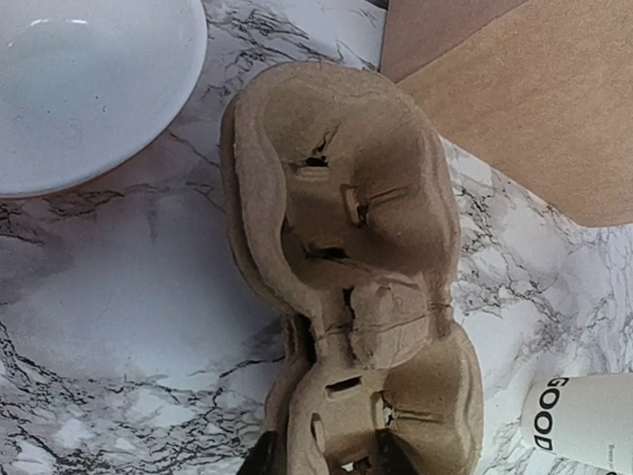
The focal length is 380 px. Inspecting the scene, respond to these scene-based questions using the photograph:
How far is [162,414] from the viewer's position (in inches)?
5.52

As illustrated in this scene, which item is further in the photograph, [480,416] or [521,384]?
[521,384]

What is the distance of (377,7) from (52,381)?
0.315 metres

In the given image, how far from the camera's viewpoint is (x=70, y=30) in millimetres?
121

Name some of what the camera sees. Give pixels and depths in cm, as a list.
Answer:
- brown pulp cup carrier (350, 289): 13.1 cm

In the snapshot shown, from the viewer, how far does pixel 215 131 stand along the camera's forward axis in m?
0.175

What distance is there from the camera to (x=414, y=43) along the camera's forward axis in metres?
0.207

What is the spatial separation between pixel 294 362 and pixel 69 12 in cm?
17.0

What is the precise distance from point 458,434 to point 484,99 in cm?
19.1

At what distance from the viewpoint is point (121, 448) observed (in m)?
0.128

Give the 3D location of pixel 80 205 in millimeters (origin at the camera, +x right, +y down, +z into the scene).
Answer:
(-101, -15, 139)

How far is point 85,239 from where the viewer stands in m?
0.138

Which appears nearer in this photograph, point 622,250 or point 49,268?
point 49,268

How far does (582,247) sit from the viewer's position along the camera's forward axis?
361 millimetres

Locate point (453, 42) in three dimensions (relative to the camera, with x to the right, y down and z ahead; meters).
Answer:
(0.073, -0.105, 0.174)

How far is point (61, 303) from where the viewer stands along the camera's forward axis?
5.08 inches

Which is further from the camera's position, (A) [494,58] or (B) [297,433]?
(A) [494,58]

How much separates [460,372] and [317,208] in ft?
0.334
